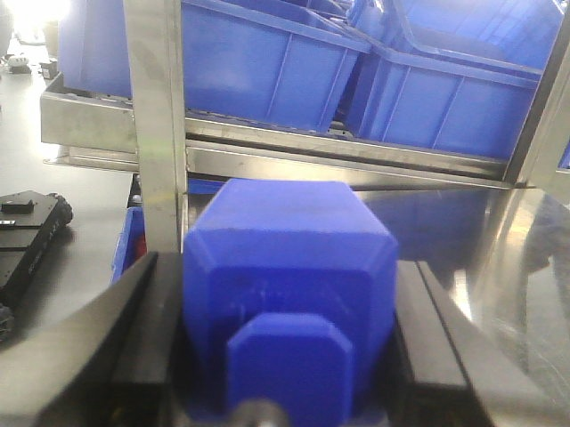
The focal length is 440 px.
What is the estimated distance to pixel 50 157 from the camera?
25.90 inches

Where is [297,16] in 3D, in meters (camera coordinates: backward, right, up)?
(-0.905, 0.047, 0.365)

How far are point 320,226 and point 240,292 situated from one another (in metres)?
0.020

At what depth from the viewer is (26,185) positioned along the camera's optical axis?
6.991 ft

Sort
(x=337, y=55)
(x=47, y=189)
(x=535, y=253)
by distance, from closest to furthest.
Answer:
(x=535, y=253)
(x=337, y=55)
(x=47, y=189)

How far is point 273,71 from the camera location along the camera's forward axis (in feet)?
2.327

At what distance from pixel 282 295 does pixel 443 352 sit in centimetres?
3.2

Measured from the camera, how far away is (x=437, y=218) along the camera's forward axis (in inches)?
26.04

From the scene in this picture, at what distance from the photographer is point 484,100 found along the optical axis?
756 mm

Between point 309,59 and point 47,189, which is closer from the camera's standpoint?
point 309,59

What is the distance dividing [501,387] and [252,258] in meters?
0.045

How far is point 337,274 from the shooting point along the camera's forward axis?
7.6 cm

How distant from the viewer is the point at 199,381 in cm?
8.9

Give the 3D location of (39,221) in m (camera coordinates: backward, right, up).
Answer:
(-1.637, -0.869, -0.101)

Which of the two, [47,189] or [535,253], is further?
[47,189]

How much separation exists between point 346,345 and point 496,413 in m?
0.023

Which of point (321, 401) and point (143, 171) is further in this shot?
point (143, 171)

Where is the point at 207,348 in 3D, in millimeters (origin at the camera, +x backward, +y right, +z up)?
(-82, -12, -29)

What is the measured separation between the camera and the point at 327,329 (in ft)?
0.238

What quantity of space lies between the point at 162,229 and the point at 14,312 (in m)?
1.054

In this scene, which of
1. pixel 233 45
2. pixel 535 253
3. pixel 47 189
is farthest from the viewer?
pixel 47 189

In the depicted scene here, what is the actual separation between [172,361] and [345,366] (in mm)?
30

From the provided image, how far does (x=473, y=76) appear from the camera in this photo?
71.8cm
